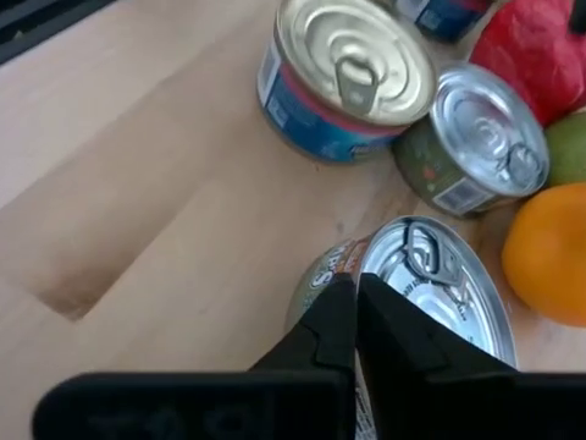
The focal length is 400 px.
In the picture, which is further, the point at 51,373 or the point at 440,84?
the point at 440,84

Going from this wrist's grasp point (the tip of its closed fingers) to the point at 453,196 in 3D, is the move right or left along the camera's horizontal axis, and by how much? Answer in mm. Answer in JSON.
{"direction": "right", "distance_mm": 70}

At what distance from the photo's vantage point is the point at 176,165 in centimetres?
17.9

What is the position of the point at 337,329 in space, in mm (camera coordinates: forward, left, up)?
(71, -8, -20)

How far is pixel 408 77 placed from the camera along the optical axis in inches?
7.66

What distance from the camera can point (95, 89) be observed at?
7.10 inches

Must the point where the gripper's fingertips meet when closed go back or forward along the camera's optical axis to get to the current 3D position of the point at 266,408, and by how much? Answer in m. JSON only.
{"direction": "back", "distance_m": 0.073}

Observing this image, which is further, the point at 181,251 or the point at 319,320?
the point at 181,251

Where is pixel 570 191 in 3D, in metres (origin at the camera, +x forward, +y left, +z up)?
(0.188, -0.139, 0.014)

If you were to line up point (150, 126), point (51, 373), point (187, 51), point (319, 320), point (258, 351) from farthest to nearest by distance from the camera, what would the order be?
1. point (187, 51)
2. point (150, 126)
3. point (258, 351)
4. point (51, 373)
5. point (319, 320)

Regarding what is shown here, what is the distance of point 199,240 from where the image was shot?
0.169 metres

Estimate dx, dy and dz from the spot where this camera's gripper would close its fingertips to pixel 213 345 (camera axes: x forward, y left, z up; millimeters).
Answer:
(46, 48, -29)

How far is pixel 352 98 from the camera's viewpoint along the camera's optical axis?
176mm

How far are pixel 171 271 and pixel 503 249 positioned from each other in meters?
0.169

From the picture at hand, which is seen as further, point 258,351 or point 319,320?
point 258,351

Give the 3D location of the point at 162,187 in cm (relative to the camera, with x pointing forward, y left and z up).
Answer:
(17.3, 5.5, 1.4)

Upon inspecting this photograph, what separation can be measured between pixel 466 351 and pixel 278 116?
0.507 ft

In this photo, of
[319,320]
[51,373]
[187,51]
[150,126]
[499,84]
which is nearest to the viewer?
[319,320]

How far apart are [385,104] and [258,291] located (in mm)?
103

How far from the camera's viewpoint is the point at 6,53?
0.569 ft

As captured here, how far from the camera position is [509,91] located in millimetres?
232

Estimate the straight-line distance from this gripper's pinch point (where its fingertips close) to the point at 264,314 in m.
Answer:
0.067

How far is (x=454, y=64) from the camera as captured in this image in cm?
22.3

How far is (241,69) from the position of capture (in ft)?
0.702

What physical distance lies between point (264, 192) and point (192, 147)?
0.039m

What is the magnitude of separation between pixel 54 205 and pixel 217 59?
11.0cm

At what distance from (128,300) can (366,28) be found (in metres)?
0.166
